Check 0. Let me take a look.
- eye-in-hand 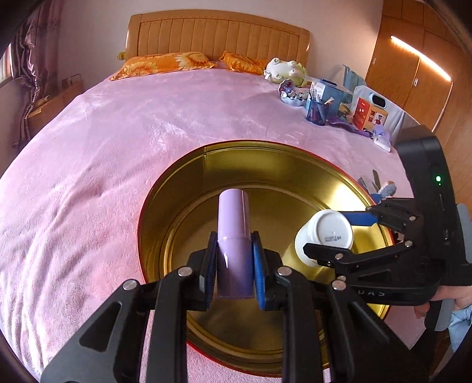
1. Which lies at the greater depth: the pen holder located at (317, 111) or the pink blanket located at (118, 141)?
pen holder
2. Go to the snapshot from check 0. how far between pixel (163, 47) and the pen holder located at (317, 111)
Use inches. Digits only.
58.8
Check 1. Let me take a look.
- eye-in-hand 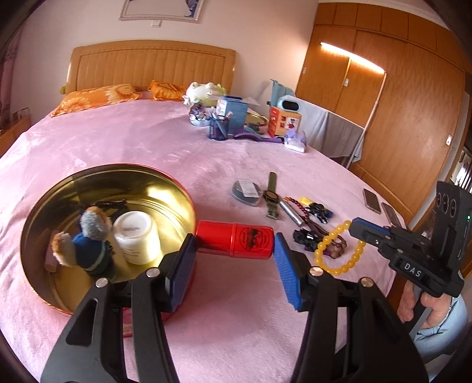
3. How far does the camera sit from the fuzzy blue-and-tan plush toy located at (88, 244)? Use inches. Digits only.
6.5
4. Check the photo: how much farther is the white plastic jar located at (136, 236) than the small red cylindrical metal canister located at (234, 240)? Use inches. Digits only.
2.9
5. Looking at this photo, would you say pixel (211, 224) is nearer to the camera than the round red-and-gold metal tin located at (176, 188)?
Yep.
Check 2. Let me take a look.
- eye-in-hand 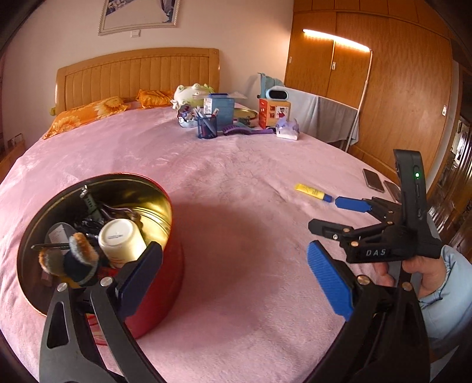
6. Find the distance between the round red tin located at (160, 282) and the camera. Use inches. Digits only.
5.8
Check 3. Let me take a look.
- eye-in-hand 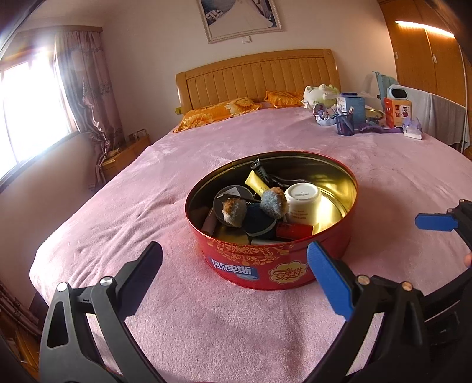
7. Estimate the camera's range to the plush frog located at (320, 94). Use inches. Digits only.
42.9
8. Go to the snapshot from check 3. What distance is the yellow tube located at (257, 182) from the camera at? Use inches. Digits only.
12.7
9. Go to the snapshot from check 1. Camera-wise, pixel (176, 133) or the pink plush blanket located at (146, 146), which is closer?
pink plush blanket located at (146, 146)
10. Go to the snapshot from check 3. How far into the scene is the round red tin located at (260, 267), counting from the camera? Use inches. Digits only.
7.0
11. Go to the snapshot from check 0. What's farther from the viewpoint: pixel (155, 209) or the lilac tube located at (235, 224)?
pixel (155, 209)
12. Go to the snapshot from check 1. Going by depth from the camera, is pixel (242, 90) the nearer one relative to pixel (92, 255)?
Nope.
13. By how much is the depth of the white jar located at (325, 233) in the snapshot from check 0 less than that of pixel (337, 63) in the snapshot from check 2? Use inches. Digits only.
48.8
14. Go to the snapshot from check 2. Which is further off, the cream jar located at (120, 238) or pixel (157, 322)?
cream jar located at (120, 238)
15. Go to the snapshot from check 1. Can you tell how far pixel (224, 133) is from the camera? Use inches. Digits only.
29.2
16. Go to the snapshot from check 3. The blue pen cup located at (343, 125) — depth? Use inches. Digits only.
25.5
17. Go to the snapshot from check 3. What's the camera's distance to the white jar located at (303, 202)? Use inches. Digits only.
9.6
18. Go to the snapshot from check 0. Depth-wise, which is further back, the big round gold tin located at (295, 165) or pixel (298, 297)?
big round gold tin located at (295, 165)
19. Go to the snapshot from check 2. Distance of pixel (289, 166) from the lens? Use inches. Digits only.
21.9
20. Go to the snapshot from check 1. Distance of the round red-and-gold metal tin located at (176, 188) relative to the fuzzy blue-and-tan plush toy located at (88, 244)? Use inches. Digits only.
6.1
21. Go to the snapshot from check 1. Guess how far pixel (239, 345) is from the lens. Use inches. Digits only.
6.0
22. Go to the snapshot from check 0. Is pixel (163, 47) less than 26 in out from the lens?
Nope.
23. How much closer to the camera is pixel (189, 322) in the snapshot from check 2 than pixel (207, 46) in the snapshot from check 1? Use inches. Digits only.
48.8
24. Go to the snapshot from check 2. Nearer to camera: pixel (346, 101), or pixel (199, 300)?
pixel (199, 300)
